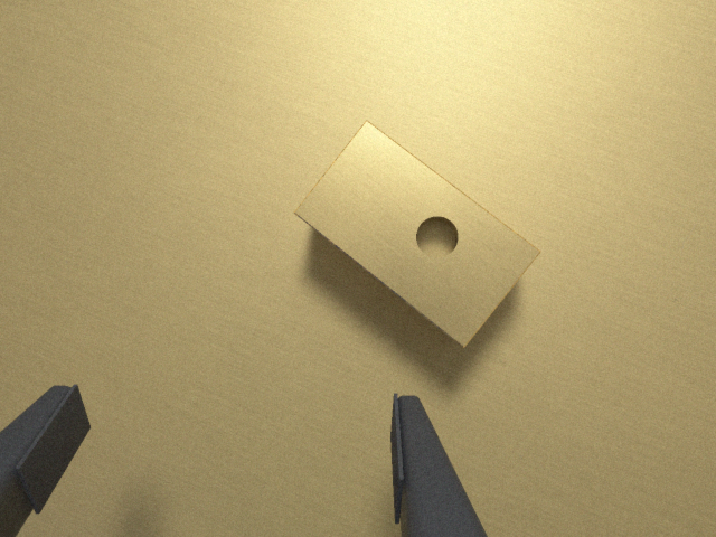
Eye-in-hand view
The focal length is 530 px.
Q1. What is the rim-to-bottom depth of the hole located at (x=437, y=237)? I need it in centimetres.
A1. 1 cm

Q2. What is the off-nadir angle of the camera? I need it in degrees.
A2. 7°

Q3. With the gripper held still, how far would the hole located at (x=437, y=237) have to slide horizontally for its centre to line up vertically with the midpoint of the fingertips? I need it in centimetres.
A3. 8 cm

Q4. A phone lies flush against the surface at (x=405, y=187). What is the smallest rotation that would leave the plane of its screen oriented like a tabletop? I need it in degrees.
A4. 0°

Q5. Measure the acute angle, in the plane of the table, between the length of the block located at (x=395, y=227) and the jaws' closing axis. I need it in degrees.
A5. 37°

